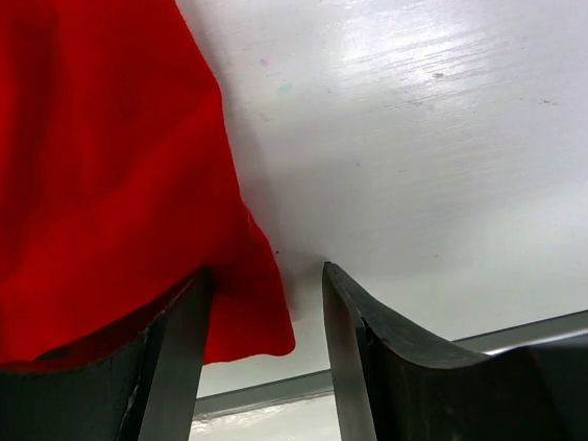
Relative to the end effector, the red cloth seen at (92, 193) falls on the left.
The camera is separated from the red cloth seen at (92, 193) by 5.1 inches.
